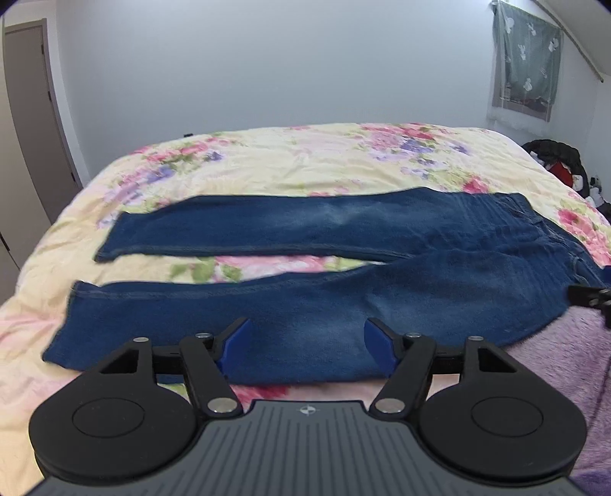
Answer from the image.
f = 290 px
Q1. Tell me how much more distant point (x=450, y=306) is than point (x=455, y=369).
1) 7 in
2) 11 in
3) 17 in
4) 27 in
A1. 2

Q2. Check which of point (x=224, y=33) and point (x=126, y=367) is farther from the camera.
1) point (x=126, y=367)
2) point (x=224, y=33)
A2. 2

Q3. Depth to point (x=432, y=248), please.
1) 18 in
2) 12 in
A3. 1

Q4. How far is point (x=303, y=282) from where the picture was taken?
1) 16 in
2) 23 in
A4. 1

